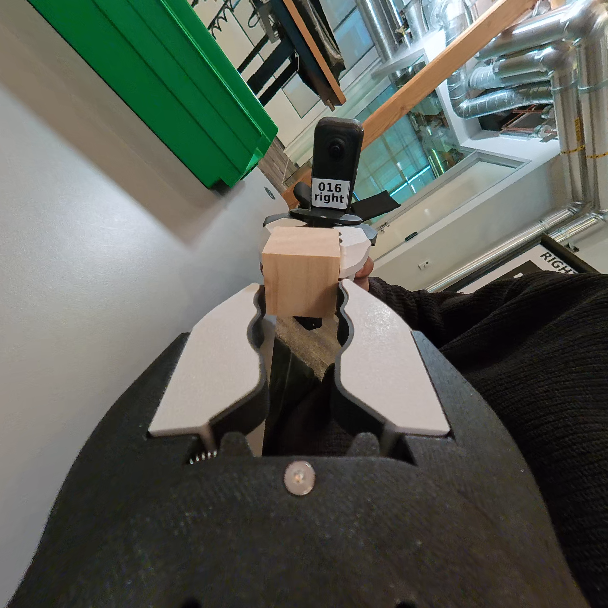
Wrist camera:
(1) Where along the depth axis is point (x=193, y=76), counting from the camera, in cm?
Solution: approximately 26.7 cm
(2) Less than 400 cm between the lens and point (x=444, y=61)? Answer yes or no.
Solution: yes
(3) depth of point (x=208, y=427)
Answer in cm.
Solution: approximately 6.3 cm
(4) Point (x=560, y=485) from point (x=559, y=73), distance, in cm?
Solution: approximately 300.5 cm
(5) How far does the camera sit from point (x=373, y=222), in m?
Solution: approximately 4.033 m
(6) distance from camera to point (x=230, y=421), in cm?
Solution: approximately 6.6 cm
